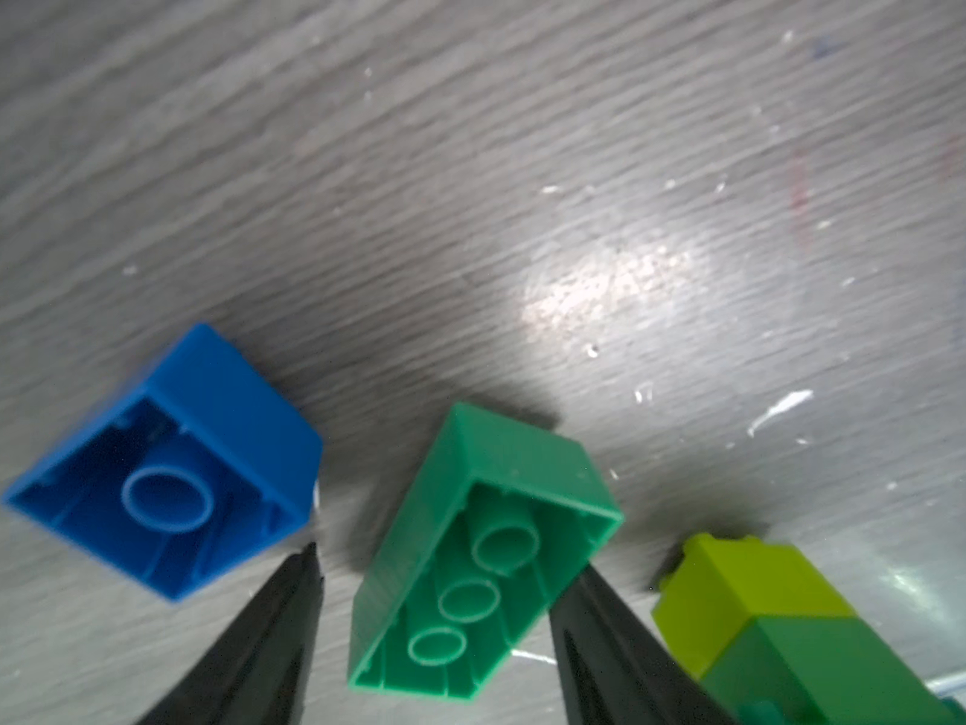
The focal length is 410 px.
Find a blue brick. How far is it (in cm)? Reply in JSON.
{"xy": [175, 465], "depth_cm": 6.0}
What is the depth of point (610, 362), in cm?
8.5
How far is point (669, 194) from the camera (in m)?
0.071
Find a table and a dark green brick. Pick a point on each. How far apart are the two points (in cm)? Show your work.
Table: at (401, 188), depth ≈ 6.6 cm
Dark green brick: at (477, 565), depth ≈ 7.7 cm
Offset across the image ≈ 6.4 cm
Depth offset = 7.7 - 6.6 = 1.1 cm
Total distance = √(offset across the image² + depth offset²) = √(6.4² + 1.1²) = 6.5 cm
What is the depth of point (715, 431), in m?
0.097
